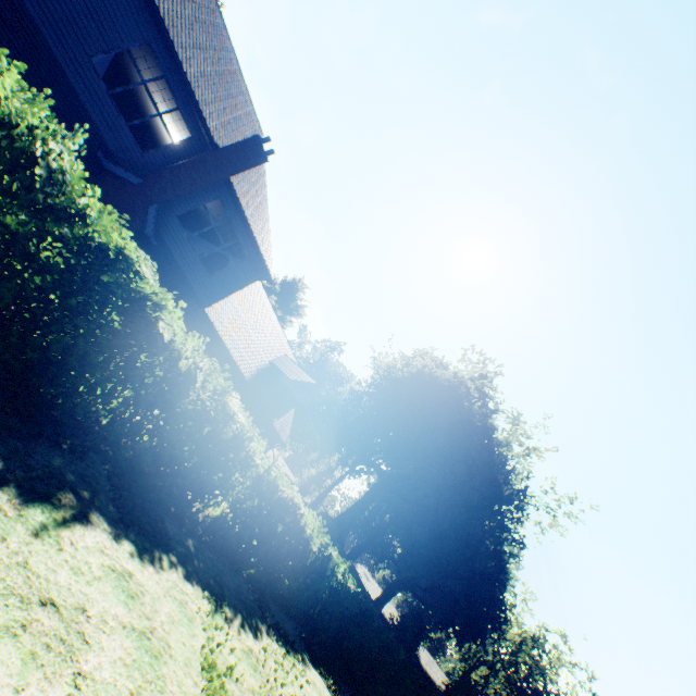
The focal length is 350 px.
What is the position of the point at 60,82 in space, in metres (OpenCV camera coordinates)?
(-8.80, -8.14, 10.65)

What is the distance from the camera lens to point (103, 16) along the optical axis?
10.7m

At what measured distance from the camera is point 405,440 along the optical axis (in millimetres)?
45656

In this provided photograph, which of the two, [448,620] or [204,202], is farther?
[448,620]

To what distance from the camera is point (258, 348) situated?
66.9 feet

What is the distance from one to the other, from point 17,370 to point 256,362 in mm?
15142

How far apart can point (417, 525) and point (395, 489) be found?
201 inches

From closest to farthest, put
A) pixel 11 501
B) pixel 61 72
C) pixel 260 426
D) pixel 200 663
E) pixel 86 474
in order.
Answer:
pixel 11 501 → pixel 200 663 → pixel 86 474 → pixel 61 72 → pixel 260 426

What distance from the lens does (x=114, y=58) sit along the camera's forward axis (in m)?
17.3

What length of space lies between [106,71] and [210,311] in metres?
16.7

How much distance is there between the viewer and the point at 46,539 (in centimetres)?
375

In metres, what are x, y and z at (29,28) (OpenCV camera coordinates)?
(-9.06, -9.09, 9.91)

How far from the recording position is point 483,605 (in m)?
47.6

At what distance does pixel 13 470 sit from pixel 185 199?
41.2 ft

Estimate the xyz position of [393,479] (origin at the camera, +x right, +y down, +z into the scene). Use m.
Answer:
(6.08, 17.65, 46.88)

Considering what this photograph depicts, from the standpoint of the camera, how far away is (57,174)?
4281 mm

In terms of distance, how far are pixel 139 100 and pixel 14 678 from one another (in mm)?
23000

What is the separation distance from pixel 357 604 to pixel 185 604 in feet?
38.1

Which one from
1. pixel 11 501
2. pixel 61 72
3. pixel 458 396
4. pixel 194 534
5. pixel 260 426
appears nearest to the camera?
pixel 11 501

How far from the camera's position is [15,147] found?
4016 mm

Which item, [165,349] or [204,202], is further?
[204,202]

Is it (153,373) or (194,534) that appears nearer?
(153,373)

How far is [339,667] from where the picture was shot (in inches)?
559
